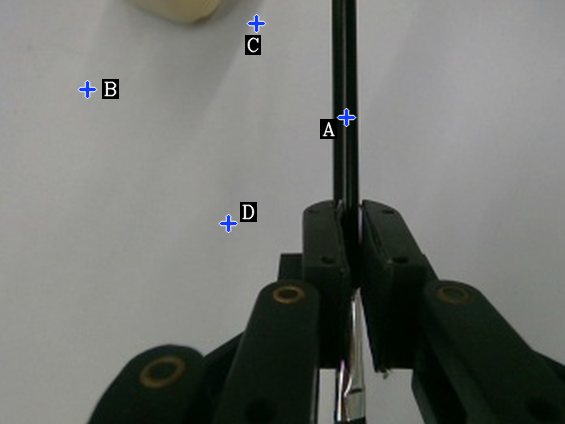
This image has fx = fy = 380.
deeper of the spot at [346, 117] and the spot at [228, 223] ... spot at [228, 223]
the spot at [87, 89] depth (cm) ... 24
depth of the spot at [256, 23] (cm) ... 22
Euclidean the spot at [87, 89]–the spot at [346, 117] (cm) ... 21
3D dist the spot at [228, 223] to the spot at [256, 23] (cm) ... 11
